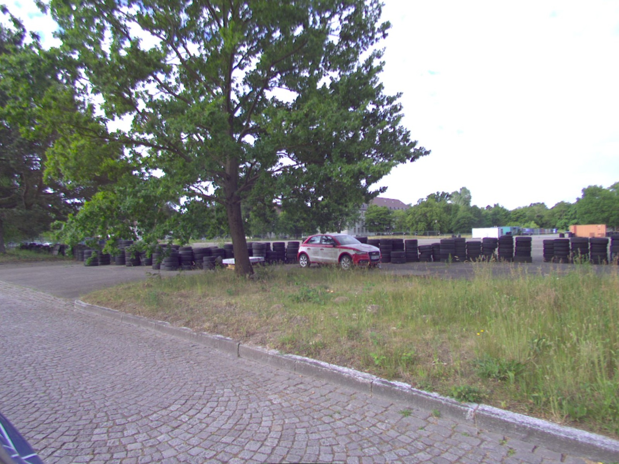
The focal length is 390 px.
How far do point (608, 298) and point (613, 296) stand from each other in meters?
0.39

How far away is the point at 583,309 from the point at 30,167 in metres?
27.3

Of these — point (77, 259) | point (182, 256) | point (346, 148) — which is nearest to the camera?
point (346, 148)

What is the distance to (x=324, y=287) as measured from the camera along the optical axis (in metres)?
8.66

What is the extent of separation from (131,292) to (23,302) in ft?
9.99

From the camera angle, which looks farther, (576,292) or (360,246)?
(360,246)

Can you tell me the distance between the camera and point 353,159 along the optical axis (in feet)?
28.7

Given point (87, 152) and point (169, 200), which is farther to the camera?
point (87, 152)

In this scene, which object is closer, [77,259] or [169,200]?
[169,200]

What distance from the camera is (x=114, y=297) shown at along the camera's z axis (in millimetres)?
8789

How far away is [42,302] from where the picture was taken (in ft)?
32.5

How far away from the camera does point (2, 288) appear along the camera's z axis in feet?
43.0

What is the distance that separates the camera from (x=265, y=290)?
8.43m

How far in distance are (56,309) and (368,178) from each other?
7.71m

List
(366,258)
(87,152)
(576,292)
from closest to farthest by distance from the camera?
(576,292) < (87,152) < (366,258)

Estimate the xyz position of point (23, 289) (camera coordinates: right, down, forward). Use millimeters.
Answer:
(-9333, 1814, 12454)

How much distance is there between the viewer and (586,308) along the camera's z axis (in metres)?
4.77

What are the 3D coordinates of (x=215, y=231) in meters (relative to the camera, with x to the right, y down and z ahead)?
(-3.52, -0.04, 14.41)

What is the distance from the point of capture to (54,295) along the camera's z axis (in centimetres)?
1095

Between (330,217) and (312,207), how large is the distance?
46.7 inches

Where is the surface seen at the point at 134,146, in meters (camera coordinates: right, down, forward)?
(-4.79, -2.27, 10.51)

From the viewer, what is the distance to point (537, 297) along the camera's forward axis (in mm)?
5549

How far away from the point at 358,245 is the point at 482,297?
32.2ft
